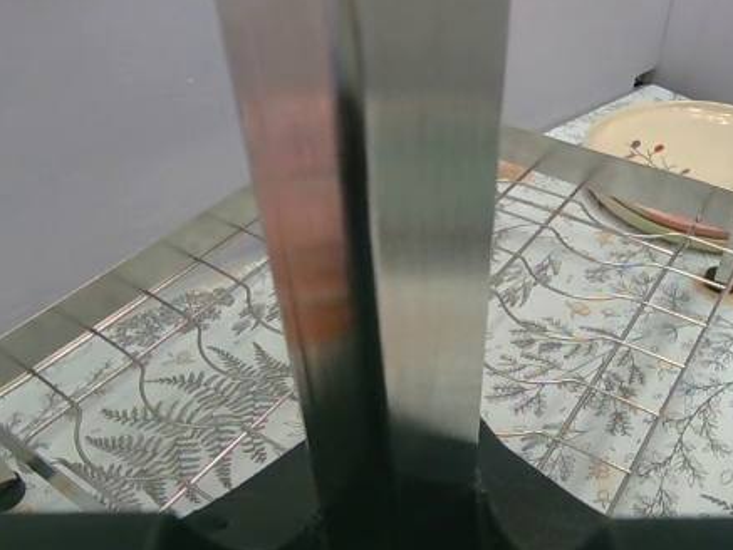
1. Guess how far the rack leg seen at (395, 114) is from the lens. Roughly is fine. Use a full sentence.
The distance between the camera and the rack leg seen at (395, 114) comes out to 53 mm.
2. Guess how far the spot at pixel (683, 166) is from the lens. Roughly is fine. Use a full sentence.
The distance between the camera and the spot at pixel (683, 166) comes out to 546 mm.
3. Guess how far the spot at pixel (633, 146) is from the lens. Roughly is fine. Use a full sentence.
The distance between the camera and the spot at pixel (633, 146) comes out to 568 mm.
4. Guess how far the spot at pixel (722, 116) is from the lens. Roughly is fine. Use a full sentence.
The distance between the camera and the spot at pixel (722, 116) comes out to 599 mm.
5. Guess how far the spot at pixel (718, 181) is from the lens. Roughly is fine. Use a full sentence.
The distance between the camera and the spot at pixel (718, 181) comes out to 526 mm.
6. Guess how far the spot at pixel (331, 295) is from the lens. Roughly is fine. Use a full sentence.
The distance between the camera and the spot at pixel (331, 295) comes out to 61 mm.
